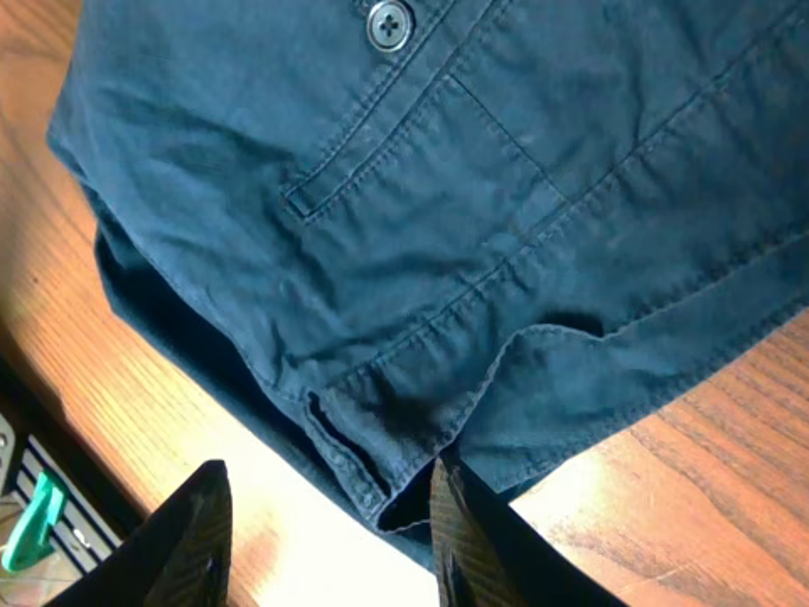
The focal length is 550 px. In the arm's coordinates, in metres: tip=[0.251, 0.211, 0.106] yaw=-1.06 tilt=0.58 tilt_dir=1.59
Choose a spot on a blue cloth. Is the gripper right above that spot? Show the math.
Blue cloth: at (454, 241)
Where the gripper would land: (475, 369)
Gap right in the picture ~ -0.010 m
Gap up in the picture ~ 0.040 m
Picture right, in the arm's axes = (cos(yaw), sin(yaw)) = (cos(-1.06), sin(-1.06)) = (0.489, -0.872)
Picture up, in the arm's axes = (-sin(yaw), cos(yaw)) = (0.872, 0.489)
Move = gap right * picture right + gap up * picture up = -0.010 * (0.489, -0.872) + 0.040 * (0.872, 0.489) = (0.030, 0.028) m
New position = tip + move = (0.251, 0.211) + (0.030, 0.028) = (0.281, 0.239) m
Distance to move = sqrt(0.030**2 + 0.028**2) = 0.041 m
Lined up (within 0.02 m)? 0.041 >= 0.02, so no
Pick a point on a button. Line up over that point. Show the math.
Button: at (386, 41)
Where the gripper would land: (475, 369)
Gap right in the picture ~ -0.031 m
Gap up in the picture ~ 0.101 m
Picture right, in the arm's axes = (cos(yaw), sin(yaw)) = (cos(-1.06), sin(-1.06)) = (0.489, -0.872)
Picture up, in the arm's axes = (-sin(yaw), cos(yaw)) = (0.872, 0.489)
Move = gap right * picture right + gap up * picture up = -0.031 * (0.489, -0.872) + 0.101 * (0.872, 0.489) = (0.073, 0.076) m
New position = tip + move = (0.251, 0.211) + (0.073, 0.076) = (0.324, 0.287) m
Distance to move = sqrt(0.073**2 + 0.076**2) = 0.105 m
Already lined up (within 0.02 m)? 0.105 >= 0.02, so no
